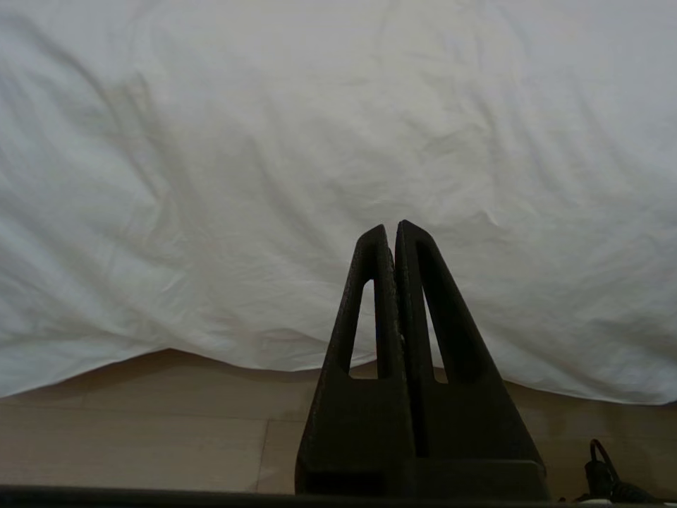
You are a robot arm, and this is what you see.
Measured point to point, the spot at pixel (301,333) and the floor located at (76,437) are 21in apart.
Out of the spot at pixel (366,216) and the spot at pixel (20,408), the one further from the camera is the spot at pixel (20,408).
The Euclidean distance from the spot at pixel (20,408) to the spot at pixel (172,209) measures 23in.
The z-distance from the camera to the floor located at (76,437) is 30in.
